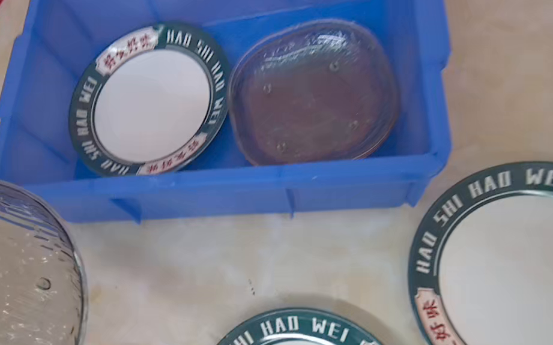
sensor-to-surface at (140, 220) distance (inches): 15
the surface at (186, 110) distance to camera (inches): 17
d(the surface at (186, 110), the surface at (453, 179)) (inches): 10
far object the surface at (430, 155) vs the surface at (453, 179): surface at (453, 179)
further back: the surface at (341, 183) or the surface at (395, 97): surface at (395, 97)
